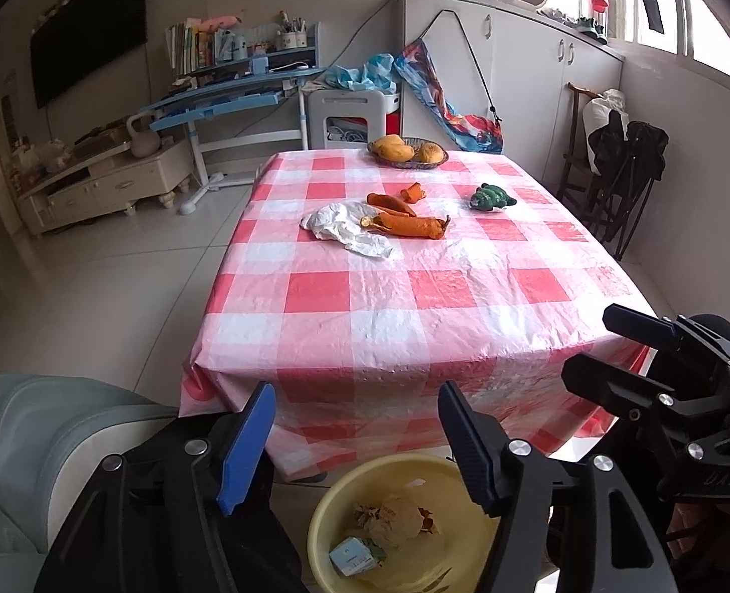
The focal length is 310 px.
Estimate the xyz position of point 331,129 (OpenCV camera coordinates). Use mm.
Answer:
(-149, -776, 1287)

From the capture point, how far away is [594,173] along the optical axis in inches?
41.38

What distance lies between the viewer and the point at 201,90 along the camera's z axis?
2.927 feet

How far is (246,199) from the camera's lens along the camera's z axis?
1.39m

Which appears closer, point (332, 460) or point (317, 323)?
point (317, 323)

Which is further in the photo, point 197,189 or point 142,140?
point 197,189

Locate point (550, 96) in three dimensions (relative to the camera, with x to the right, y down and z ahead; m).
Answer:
(0.929, -1.004, 1.105)

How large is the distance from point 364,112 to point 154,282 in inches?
42.83

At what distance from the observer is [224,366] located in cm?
21.8

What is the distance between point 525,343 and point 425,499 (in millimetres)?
338

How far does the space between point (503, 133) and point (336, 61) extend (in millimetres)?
899

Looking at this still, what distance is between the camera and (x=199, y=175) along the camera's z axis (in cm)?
141.8

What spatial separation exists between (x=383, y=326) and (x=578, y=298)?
0.22 meters

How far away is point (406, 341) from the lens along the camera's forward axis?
23.8 centimetres

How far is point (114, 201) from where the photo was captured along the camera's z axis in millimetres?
1276

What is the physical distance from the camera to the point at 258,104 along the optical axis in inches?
36.20

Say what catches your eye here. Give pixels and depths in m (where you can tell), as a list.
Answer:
- small carton [351,557]: 0.293 m
- fruit bowl [407,151]: 0.503 m
- yellow bin [318,525]: 0.269 m
- red-and-white check cloth [407,302]: 0.270 m
- pale padded seat [30,432]
- crumpled white wrapper [338,227]: 0.337 m

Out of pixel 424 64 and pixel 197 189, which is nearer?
pixel 424 64
